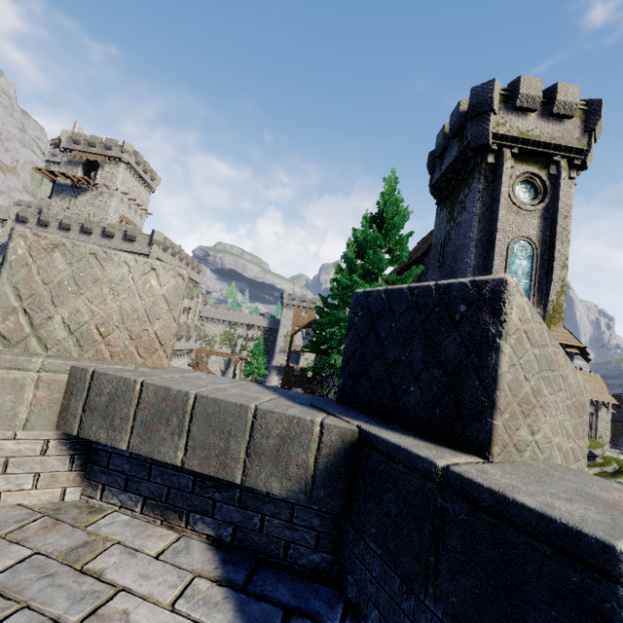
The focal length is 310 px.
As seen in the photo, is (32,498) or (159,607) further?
(32,498)

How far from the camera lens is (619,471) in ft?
91.5

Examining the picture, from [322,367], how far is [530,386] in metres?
18.5

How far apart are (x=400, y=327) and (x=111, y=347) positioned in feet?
8.19

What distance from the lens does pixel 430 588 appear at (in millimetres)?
1333

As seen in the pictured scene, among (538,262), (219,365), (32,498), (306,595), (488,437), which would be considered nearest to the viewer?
(488,437)

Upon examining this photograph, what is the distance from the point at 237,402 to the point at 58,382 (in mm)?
1462

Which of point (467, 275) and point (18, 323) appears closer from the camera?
point (18, 323)

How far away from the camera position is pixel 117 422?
7.38ft

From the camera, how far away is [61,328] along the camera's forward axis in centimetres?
260

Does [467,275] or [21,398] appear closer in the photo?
[21,398]

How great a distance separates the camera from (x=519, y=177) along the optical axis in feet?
59.9

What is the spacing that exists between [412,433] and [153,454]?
1.74m

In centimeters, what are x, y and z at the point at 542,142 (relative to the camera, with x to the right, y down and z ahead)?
(1330, -972, 1792)

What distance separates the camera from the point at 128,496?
238 centimetres

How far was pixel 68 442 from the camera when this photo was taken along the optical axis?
7.93 ft

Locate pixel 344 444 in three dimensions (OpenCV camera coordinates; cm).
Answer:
(20, 80, 189)

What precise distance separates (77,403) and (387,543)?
2.34 metres

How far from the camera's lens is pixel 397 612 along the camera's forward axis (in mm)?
1556

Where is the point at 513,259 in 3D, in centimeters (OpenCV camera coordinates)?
(1155, -298, 1781)

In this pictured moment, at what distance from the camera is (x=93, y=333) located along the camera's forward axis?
2.72 meters

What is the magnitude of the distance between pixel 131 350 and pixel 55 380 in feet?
1.96

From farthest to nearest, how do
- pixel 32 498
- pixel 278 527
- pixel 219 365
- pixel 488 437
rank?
pixel 219 365 > pixel 32 498 > pixel 278 527 > pixel 488 437
